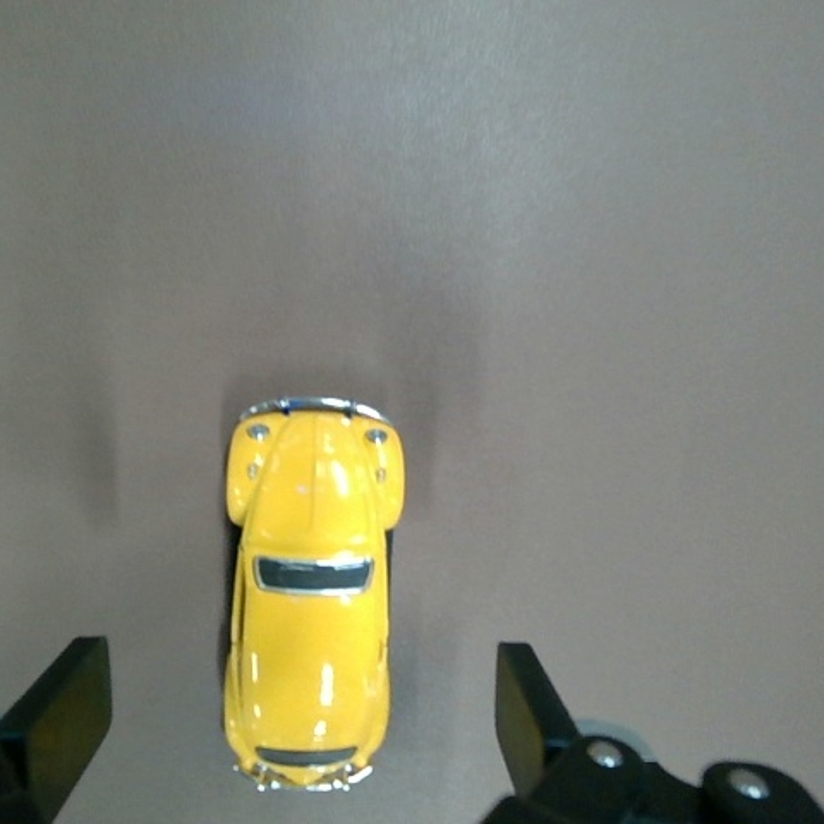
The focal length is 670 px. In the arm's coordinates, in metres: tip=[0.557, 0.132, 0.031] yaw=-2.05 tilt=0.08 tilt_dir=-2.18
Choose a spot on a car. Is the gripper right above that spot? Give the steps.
Car: at (309, 593)
Spot straight below the gripper: (308, 656)
Offset right in the picture ≈ 0.001 m
Offset up in the picture ≈ 0.016 m
Picture right, in the arm's axes = (cos(yaw), sin(yaw)) = (cos(-2.05), sin(-2.05)) = (-0.461, -0.887)
Picture up, in the arm's axes = (-sin(yaw), cos(yaw)) = (0.887, -0.461)
Move = offset right · picture right + offset up · picture up = 0.001 · (-0.461, -0.887) + 0.016 · (0.887, -0.461) = (0.014, -0.008) m
New position = tip + move = (0.557, 0.132) + (0.014, -0.008) = (0.571, 0.124) m
Length of the move = √(0.014² + (-0.008)²) = 0.016 m
Lined up (within 0.02 m)? 0.016 < 0.02, so yes
